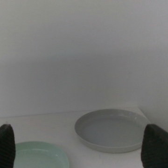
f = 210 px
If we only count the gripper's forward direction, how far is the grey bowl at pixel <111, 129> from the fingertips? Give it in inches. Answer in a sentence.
It's 14.6 in.

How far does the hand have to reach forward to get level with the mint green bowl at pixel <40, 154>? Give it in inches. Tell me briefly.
11.2 in more.

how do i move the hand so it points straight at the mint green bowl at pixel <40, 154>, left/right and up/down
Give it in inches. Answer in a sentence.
The move is 2.5 in to the left and 9.2 in down.

